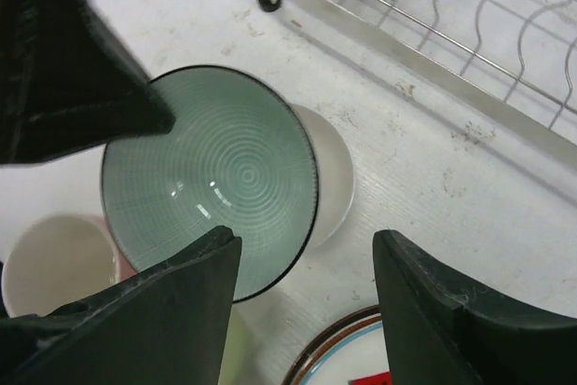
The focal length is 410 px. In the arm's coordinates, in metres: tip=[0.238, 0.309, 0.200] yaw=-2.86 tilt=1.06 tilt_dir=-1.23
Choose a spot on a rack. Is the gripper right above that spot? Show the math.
Rack: at (563, 43)
Spot straight below the gripper: (334, 249)
Gap right in the picture ≈ 0.205 m
Gap up in the picture ≈ 0.180 m
Picture right, in the arm's axes = (cos(yaw), sin(yaw)) = (cos(-2.86), sin(-2.86)) = (-0.961, -0.278)
Picture up, in the arm's axes = (-sin(yaw), cos(yaw)) = (0.278, -0.961)
Move = gap right × picture right + gap up × picture up = 0.205 × (-0.961, -0.278) + 0.180 × (0.278, -0.961) = (-0.147, -0.230) m
Goal = tip + move = (0.238, 0.309) + (-0.147, -0.230) = (0.091, 0.079) m
Length of the move = √((-0.147)² + (-0.230)²) = 0.273 m
Lined up (within 0.02 m)? 0.273 ≥ 0.02, so no
